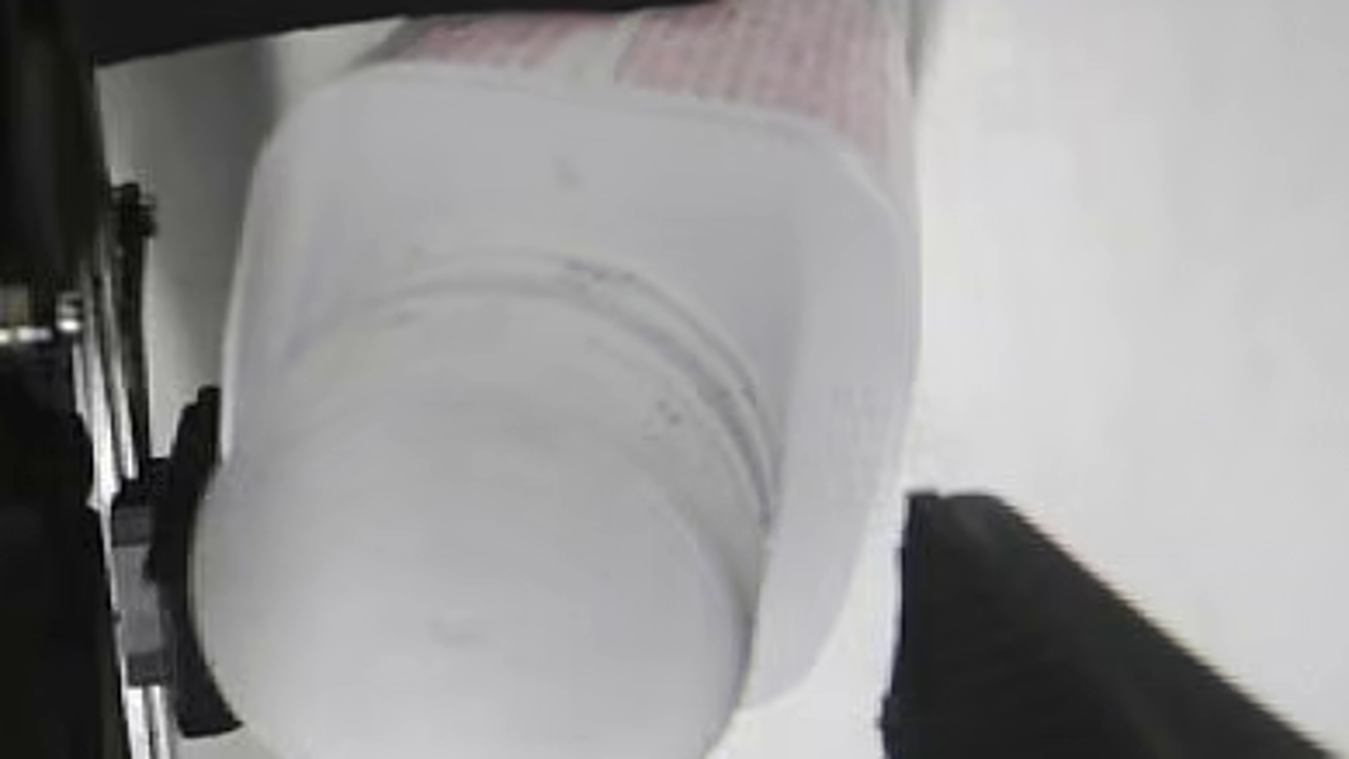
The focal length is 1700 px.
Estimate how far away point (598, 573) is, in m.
0.108
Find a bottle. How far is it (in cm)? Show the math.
Pixel: (771, 192)
Opposite edges: (222, 355), (899, 450)
Span in the image = √((899 − 222)² + (450 − 355)²) = 684 px
True span ≈ 5.5 cm
Depth = focal length × true span / span in the image = 1700 × 5.5 / 684 = 13.7 cm
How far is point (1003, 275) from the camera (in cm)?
22.4
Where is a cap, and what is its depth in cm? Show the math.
Pixel: (469, 590)
Opposite edges: (205, 507), (758, 582)
Span in the image = √((758 − 205)² + (582 − 507)²) = 558 px
True span ≈ 3.7 cm
Depth = focal length × true span / span in the image = 1700 × 3.7 / 558 = 11.3 cm
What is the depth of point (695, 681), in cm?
11.0
